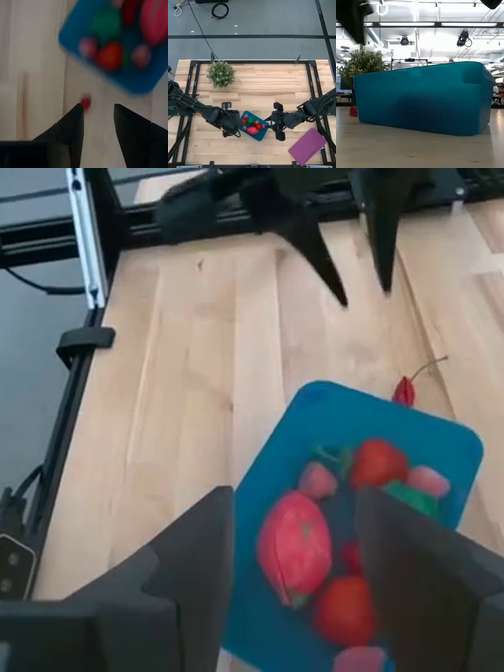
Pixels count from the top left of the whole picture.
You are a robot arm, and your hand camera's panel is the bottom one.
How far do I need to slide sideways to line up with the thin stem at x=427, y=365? 13.9cm to the right
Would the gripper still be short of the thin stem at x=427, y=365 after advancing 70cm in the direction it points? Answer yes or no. no
